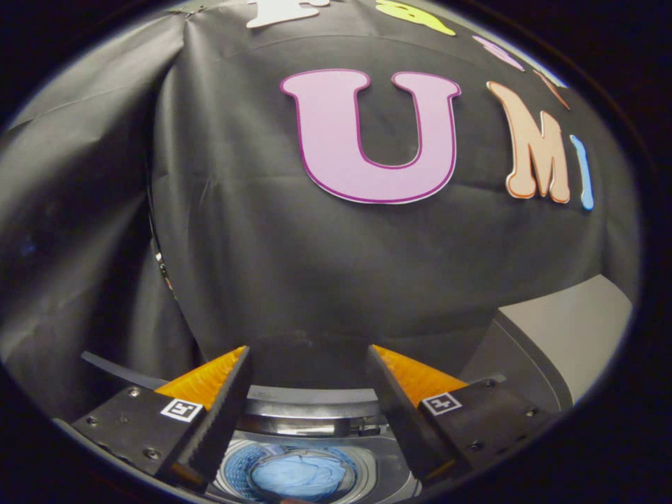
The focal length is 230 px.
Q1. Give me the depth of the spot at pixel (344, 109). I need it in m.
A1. 0.244

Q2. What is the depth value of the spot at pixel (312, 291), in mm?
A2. 333

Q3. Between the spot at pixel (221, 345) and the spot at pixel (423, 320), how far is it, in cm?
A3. 35.1

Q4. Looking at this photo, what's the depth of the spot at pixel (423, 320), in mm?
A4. 355

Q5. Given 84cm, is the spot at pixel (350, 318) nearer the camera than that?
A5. yes

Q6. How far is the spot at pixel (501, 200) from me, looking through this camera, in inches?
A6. 11.1

